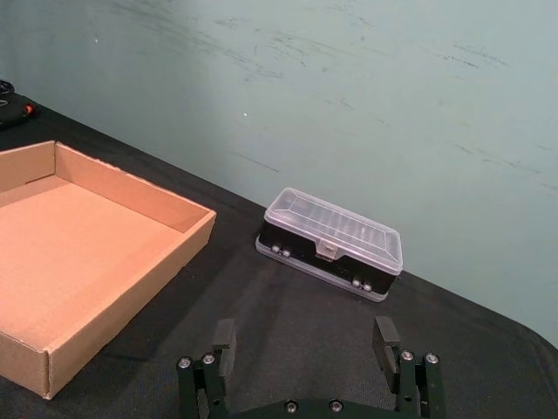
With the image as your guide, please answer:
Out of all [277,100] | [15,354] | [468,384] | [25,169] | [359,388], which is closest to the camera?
[15,354]

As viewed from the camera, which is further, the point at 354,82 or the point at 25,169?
the point at 354,82

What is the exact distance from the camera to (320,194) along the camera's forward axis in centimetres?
74.1

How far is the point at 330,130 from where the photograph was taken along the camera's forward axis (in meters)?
0.685

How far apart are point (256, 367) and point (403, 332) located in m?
0.172

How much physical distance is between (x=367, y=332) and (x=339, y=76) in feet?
1.592

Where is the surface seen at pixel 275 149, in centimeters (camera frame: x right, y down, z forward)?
(-0.5, -13.0, 73.9)

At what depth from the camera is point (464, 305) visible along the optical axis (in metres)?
0.431

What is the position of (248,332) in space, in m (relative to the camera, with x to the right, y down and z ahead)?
(-0.025, 0.102, 0.286)

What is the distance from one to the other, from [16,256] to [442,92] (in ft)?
2.101

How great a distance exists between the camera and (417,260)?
28.34 inches

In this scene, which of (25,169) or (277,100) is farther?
(277,100)

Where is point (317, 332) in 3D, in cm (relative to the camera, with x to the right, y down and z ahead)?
(3.6, 11.0, 31.1)

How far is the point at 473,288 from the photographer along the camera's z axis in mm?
700

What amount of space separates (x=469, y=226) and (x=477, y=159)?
0.432 feet

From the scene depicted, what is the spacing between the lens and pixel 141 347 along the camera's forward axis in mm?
242

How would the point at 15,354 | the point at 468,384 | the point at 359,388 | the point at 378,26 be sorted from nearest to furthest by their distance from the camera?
the point at 15,354 < the point at 359,388 < the point at 468,384 < the point at 378,26

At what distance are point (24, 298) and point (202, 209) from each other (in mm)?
165

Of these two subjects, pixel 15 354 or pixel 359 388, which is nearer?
pixel 15 354

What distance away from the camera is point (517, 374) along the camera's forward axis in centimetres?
35.3

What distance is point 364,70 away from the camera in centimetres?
62.5

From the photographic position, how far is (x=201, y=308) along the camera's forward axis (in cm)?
29.1

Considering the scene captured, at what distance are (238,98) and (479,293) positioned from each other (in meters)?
0.644
